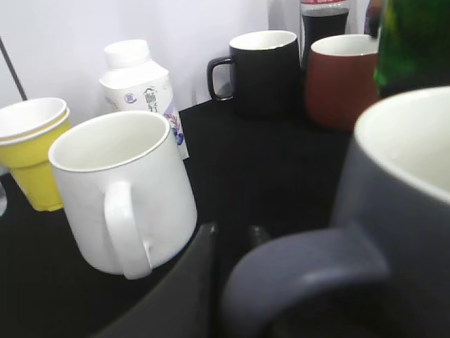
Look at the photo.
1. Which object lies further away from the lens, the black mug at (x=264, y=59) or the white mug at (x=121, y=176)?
The black mug.
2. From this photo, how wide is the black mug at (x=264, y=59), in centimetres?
10.9 centimetres.
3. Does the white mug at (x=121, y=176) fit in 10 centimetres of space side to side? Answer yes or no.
Yes.
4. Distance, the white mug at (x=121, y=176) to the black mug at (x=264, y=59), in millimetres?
242 millimetres.
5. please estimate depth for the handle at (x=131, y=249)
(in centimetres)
18.4 centimetres.
